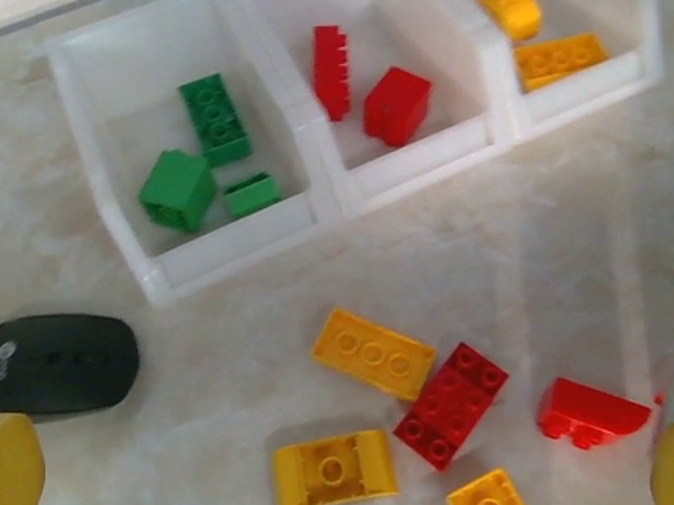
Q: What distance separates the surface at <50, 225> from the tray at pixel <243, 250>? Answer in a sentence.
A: The direct distance between the surface at <50, 225> and the tray at pixel <243, 250> works out to 15.0 cm.
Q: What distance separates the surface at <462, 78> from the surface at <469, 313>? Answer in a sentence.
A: The direct distance between the surface at <462, 78> and the surface at <469, 313> works out to 15.0 cm.
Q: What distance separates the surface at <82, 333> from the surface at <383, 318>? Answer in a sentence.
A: The direct distance between the surface at <82, 333> and the surface at <383, 318> works out to 17.3 cm.
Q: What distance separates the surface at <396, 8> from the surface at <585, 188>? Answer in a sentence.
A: The direct distance between the surface at <396, 8> and the surface at <585, 188> works out to 18.4 cm.
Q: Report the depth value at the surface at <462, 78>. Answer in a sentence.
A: Seen from the camera, the surface at <462, 78> lies at a depth of 39.1 cm.
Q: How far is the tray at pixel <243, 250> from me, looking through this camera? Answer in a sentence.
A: The z-distance from the camera to the tray at pixel <243, 250> is 35.4 cm.
